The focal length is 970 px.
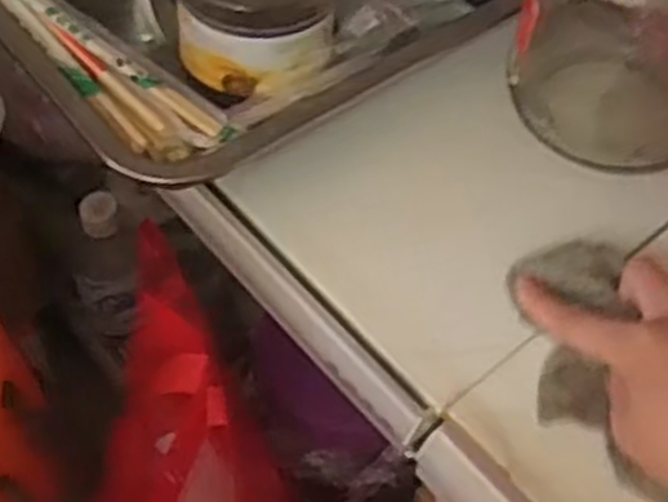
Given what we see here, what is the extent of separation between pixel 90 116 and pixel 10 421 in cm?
15.4

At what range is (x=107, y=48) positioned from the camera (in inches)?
20.30

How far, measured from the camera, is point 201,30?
499mm

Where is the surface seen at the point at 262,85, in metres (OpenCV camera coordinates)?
(-0.038, -0.088, 0.514)

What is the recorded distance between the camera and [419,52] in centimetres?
55.3

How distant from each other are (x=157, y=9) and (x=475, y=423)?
0.287 m

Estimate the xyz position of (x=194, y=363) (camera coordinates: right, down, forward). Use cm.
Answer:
(-8.2, 6.5, 57.1)

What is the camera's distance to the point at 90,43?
0.516m

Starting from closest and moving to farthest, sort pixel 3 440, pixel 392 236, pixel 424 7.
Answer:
1. pixel 3 440
2. pixel 392 236
3. pixel 424 7

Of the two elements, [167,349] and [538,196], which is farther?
[167,349]

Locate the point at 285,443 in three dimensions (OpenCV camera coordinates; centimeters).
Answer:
(-3.3, 13.1, 67.2)

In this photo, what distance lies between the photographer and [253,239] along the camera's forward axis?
0.525 meters

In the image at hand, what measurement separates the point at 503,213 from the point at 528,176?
2.7 cm

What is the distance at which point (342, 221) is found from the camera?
0.522 m

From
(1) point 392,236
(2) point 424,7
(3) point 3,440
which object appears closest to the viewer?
(3) point 3,440

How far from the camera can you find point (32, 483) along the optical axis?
1.678 ft

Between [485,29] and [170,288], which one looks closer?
[485,29]

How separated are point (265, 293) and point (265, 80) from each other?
4.47 inches

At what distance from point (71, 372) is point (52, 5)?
0.495 metres

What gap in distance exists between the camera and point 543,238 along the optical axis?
0.520m

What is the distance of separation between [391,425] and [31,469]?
18.9 cm

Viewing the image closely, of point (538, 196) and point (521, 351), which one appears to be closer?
point (521, 351)

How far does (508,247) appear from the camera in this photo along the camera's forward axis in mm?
518
